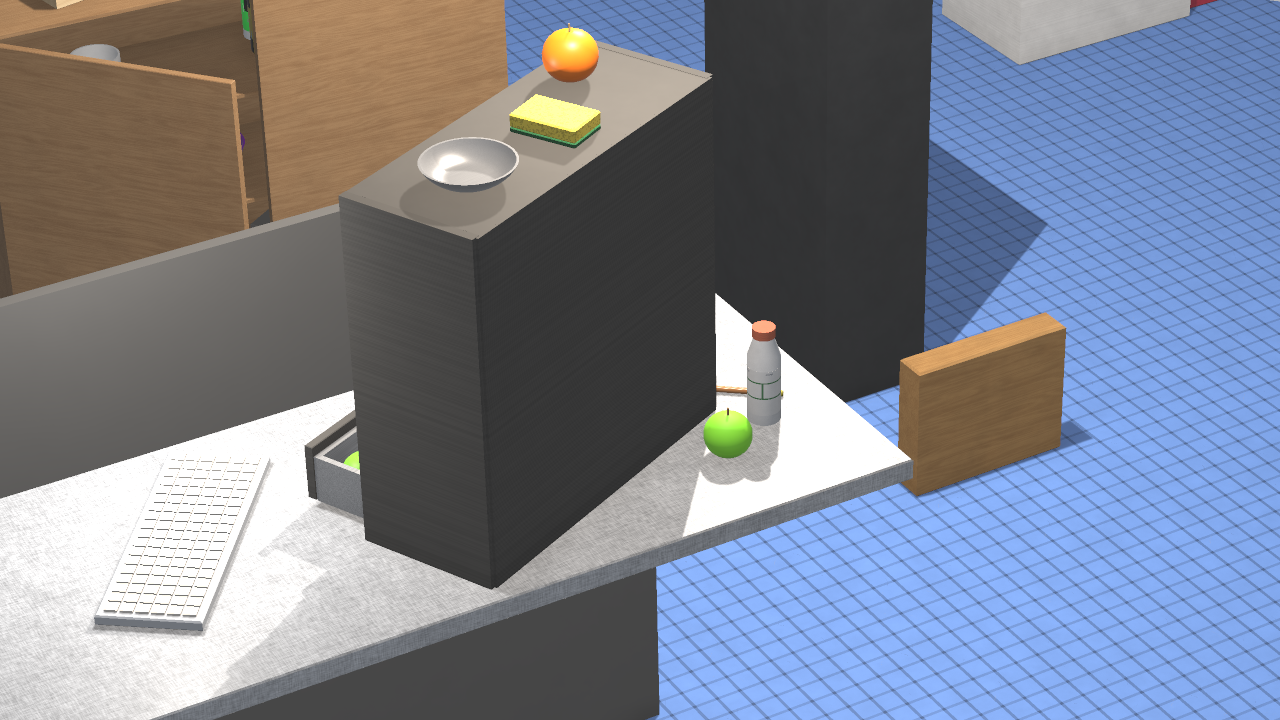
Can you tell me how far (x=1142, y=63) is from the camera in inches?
277.41

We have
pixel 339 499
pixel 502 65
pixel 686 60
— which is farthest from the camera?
pixel 686 60

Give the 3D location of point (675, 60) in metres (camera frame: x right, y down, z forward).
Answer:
(0.075, -0.629, 7.106)

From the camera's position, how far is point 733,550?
556.8 cm

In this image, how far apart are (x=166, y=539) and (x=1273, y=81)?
11.568ft

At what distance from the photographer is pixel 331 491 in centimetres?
413.4

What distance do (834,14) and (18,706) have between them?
7.216 ft

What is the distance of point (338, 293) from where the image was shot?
14.868 feet

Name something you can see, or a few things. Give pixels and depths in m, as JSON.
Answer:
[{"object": "sponge", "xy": [555, 121], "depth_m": 3.947}, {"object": "bottle", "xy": [763, 376], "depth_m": 4.264}]

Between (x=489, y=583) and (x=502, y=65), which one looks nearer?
(x=489, y=583)

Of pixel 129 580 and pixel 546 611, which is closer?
pixel 129 580

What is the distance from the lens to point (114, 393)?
4424mm

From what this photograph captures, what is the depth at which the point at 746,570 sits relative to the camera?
5.52m

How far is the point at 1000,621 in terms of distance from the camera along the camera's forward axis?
5383 mm

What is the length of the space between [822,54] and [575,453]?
1666 millimetres

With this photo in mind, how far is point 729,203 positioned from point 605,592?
1.20m

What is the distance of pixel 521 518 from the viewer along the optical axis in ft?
13.17

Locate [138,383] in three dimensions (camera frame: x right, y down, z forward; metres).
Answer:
(-0.658, 0.031, 4.436)
